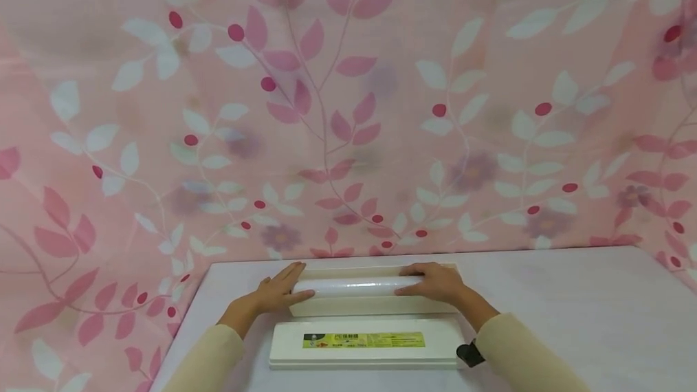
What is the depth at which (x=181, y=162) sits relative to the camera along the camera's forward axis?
594mm

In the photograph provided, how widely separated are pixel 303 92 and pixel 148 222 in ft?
1.261

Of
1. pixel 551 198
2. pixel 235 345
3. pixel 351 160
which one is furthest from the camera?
pixel 551 198

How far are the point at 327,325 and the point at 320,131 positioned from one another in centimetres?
39.4

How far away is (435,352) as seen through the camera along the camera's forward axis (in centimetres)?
54.2

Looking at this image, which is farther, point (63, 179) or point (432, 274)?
point (432, 274)

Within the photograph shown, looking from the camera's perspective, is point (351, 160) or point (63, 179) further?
point (351, 160)

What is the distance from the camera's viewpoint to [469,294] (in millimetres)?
530

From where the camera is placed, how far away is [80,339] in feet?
1.329

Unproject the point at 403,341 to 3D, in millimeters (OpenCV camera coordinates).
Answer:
(94, 277, 554)

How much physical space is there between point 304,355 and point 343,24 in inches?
23.02

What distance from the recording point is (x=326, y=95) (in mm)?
531

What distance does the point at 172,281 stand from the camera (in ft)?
2.002

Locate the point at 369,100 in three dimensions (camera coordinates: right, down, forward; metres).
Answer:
(0.033, -0.172, 0.538)

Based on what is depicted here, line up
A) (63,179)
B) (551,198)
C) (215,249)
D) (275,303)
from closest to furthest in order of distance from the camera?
(63,179) → (275,303) → (551,198) → (215,249)

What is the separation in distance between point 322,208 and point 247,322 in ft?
0.956

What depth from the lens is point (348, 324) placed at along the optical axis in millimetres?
589

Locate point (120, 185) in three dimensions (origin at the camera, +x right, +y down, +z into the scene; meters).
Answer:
(-0.386, -0.020, 0.511)

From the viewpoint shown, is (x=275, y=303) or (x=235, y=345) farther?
(x=275, y=303)

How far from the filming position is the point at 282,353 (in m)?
0.540

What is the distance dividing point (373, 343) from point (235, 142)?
472 mm

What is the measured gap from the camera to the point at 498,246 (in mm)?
772

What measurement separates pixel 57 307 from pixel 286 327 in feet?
1.151
